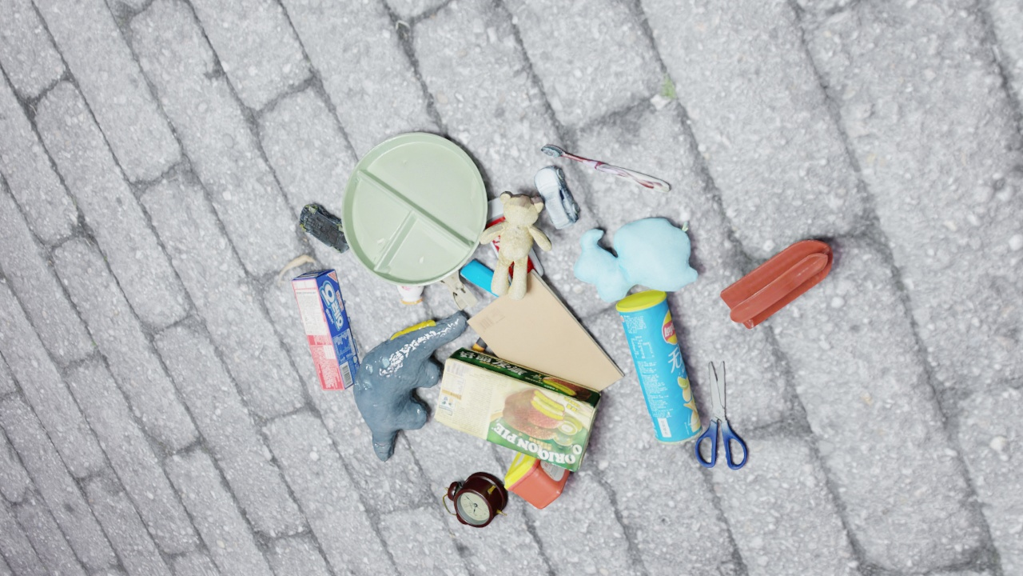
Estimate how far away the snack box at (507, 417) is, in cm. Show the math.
Edges: (442, 380), (590, 434)
True size: about 24.2 cm
Size in pixels = sqrt((590 - 442)^2 + (434 - 380)^2) = 158 px
Focal length: about 730 px
Distance from the camera = focal length * true size / size in pixels = 730 * 24.2 / 158 = 111.8 cm
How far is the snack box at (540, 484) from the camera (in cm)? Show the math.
Edges: (507, 470), (561, 492)
True size: about 9.4 cm
Size in pixels = sqrt((561 - 507)^2 + (492 - 470)^2) = 58 px
Distance from the camera = focal length * true size / size in pixels = 730 * 9.4 / 58 = 118.3 cm
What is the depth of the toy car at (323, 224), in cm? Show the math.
Edges: (300, 215), (348, 246)
True size: about 9.5 cm
Size in pixels = sqrt((348 - 300)^2 + (246 - 215)^2) = 57 px
Distance from the camera = focal length * true size / size in pixels = 730 * 9.5 / 57 = 121.7 cm
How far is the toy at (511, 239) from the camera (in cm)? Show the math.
Edges: (540, 198), (492, 291)
True size: about 14.9 cm
Size in pixels = sqrt((540 - 492)^2 + (291 - 198)^2) = 105 px
Distance from the camera = focal length * true size / size in pixels = 730 * 14.9 / 105 = 103.6 cm
